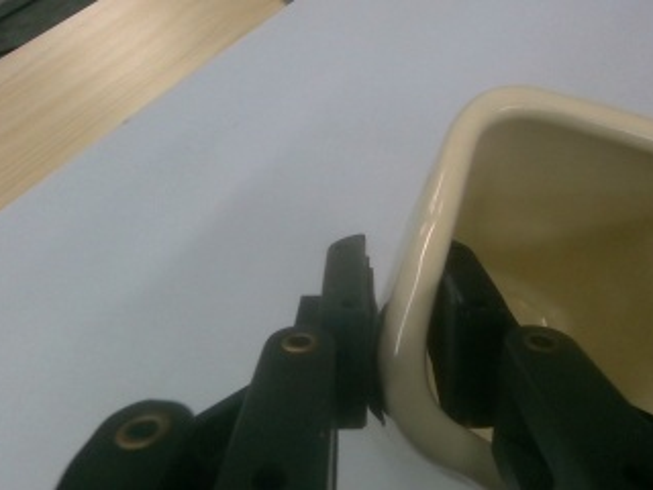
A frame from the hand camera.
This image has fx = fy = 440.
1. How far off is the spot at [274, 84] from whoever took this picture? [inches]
9.1 inches
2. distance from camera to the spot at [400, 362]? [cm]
8.2 centimeters
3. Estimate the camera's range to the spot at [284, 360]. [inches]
2.7 inches
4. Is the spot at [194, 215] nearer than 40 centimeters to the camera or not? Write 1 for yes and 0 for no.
1
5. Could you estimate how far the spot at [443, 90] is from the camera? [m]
0.231 meters
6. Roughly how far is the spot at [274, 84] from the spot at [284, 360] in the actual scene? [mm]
193 millimeters
